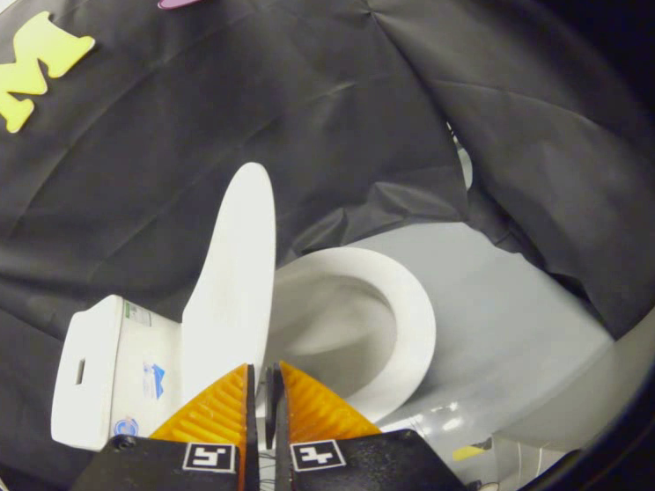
- When you look at this picture and think about how far things are from the camera, which would you say is nearer, the white tank at (88, 373) or the point at (405, 415)?
= white tank at (88, 373)
- Which is nearer to the camera, would you say: the point at (151, 397) or the point at (49, 152)?
= point at (151, 397)
- How much distance separates the camera from the point at (62, 321)? I need it in m. Just the number.
= 0.851
- Guess how far the point at (109, 106) is from the lens. I need it in m. Just the number.
= 0.511
- depth of the point at (194, 216)
I need it in m. Just the number.
= 0.900
- Is the point at (98, 334) at less than 0.7 m from the camera? Yes or no?
= yes
